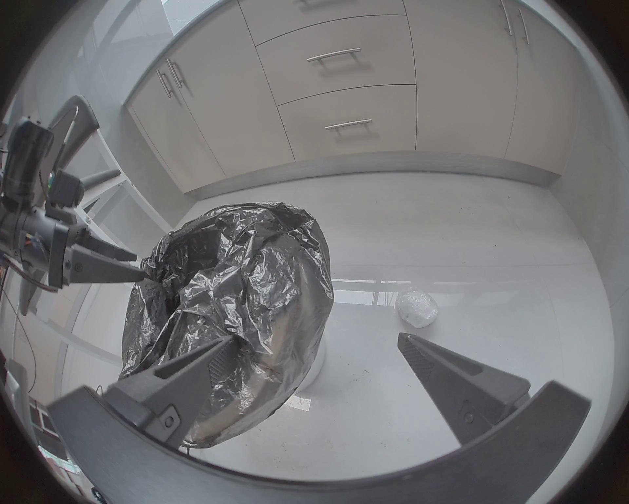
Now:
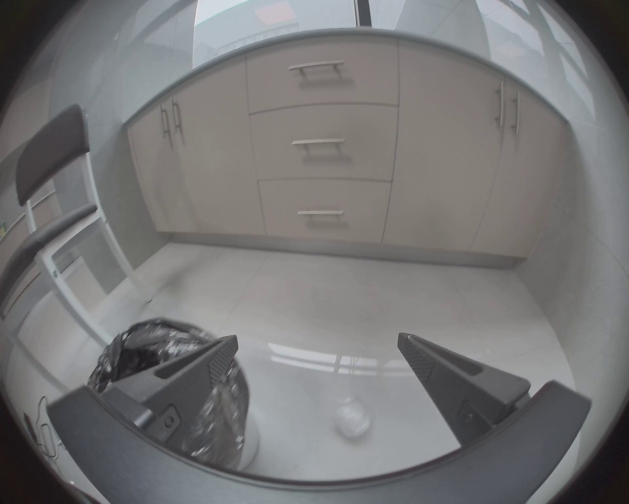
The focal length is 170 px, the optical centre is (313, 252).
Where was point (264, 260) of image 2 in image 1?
[296, 188]
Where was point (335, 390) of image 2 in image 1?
[394, 288]
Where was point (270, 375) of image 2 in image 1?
hidden
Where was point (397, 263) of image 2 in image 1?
[432, 173]
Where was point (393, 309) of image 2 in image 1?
[436, 212]
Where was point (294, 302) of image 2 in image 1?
[336, 216]
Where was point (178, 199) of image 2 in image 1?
[197, 152]
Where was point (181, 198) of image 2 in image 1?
[200, 150]
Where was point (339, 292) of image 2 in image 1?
[379, 202]
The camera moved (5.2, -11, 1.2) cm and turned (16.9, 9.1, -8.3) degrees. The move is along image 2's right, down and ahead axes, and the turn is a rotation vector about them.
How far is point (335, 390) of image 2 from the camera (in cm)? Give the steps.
Same point in image 1: (394, 288)
Lens distortion: too large to triangulate
Depth by eye ≈ 31.4 cm
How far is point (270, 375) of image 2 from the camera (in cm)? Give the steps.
Same point in image 1: hidden, so can't triangulate
Depth by eye ≈ 34.4 cm
